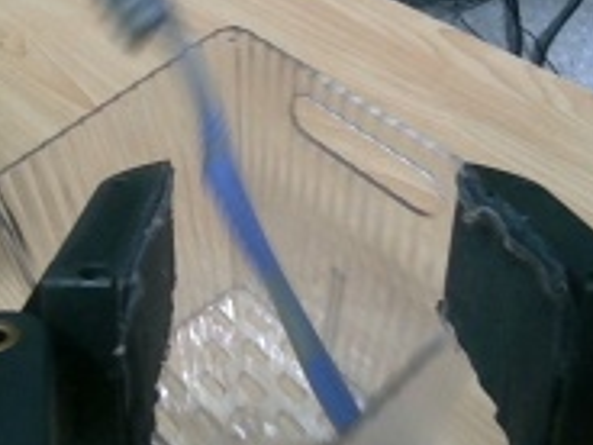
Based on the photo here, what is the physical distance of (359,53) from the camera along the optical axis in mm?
398

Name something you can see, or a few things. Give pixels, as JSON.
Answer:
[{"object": "slim blue toothbrush", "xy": [240, 191]}]

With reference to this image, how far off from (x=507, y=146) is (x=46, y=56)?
259 mm

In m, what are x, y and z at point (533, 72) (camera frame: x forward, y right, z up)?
(0.387, 0.128, 0.082)

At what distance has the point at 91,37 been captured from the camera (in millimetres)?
408

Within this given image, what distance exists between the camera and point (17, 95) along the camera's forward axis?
1.215 ft

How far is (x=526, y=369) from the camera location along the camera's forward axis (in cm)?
8.3

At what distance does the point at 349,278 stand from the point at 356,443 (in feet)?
0.336

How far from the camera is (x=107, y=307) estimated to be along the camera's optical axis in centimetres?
7.1

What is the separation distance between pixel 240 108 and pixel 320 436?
114mm

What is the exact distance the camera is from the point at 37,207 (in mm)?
191

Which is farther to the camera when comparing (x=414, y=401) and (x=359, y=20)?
(x=359, y=20)

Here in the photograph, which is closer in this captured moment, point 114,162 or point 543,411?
point 543,411

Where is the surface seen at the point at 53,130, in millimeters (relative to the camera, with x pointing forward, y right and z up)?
(351, -126, 47)

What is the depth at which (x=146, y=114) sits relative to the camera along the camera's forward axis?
0.205m

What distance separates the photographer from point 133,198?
9.0cm

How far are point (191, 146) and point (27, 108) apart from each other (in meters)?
0.182
